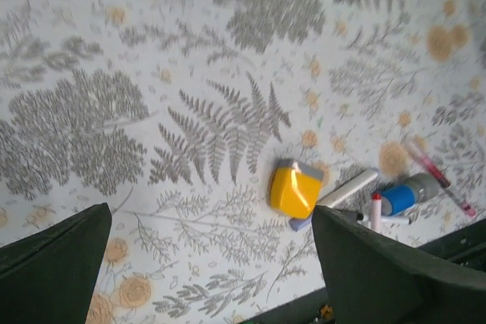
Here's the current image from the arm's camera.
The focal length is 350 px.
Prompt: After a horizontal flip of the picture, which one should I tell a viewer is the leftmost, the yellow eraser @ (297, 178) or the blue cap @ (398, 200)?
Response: the blue cap

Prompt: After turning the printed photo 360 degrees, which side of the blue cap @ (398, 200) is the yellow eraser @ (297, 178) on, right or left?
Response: left

